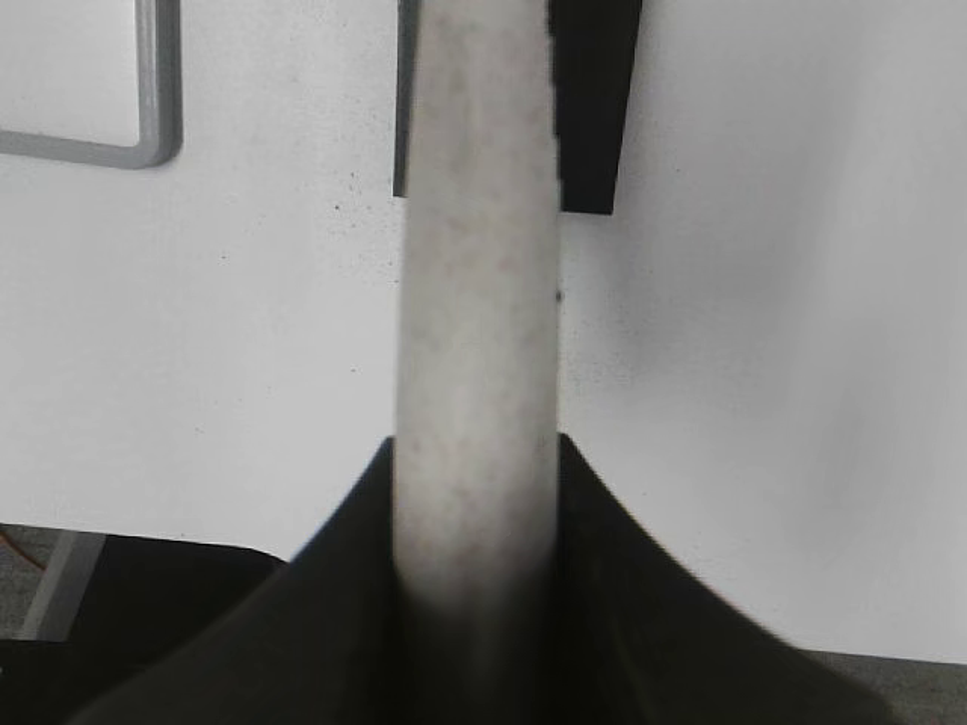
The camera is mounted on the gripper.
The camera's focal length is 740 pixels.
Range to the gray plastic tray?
Roughly 249mm.
